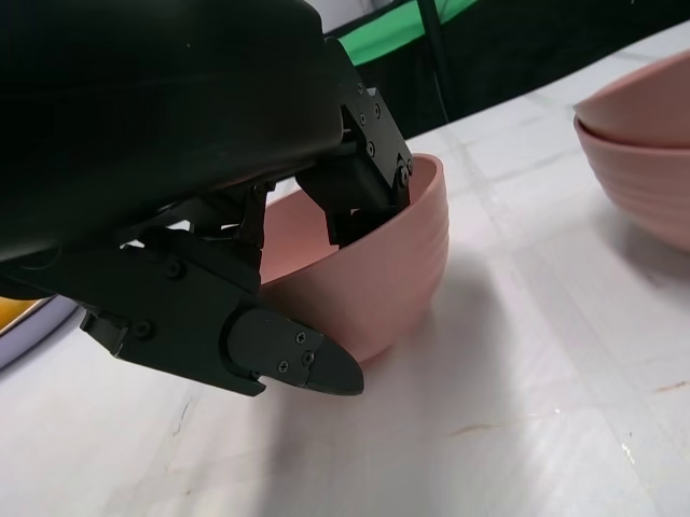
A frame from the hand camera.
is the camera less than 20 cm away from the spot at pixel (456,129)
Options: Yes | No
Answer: No
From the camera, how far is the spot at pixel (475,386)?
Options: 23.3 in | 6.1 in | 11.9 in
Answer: 6.1 in
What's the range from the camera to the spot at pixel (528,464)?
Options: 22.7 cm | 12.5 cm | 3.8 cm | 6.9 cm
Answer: 12.5 cm
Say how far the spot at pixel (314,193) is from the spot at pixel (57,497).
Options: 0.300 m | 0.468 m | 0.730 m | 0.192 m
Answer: 0.192 m
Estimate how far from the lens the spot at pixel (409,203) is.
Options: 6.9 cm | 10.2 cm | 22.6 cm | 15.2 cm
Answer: 15.2 cm
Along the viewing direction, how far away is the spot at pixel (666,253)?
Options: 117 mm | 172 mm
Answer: 172 mm
